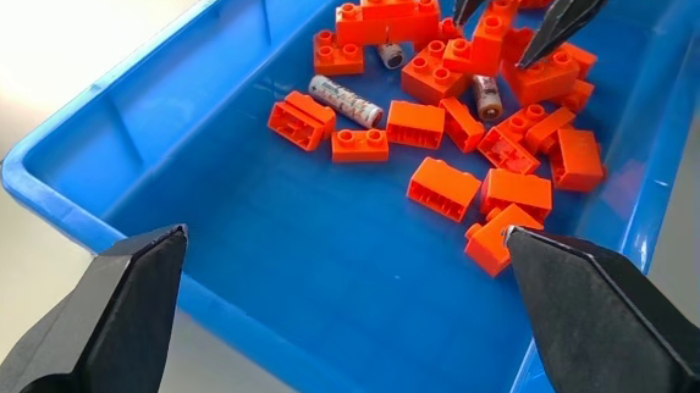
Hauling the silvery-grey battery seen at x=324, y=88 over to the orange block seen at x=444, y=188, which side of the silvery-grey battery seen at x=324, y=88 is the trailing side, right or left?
left
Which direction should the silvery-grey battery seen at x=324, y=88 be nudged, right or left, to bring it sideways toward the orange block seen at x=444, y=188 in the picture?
right
